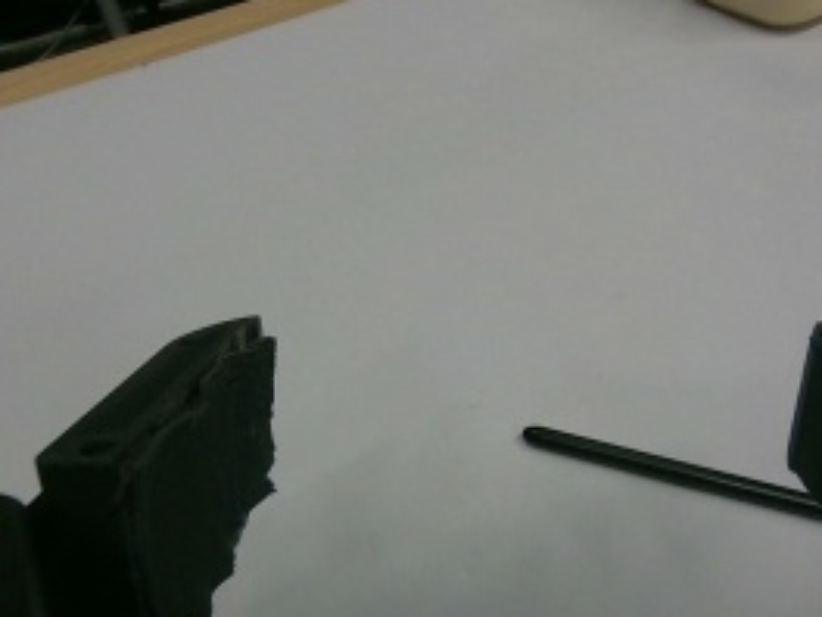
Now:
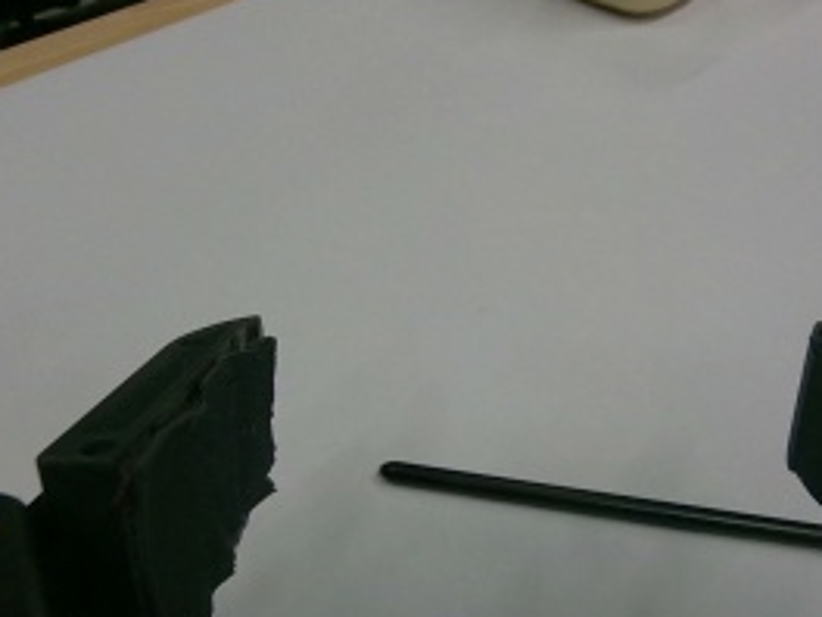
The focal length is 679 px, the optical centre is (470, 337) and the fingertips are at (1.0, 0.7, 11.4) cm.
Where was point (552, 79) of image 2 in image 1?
[689, 84]
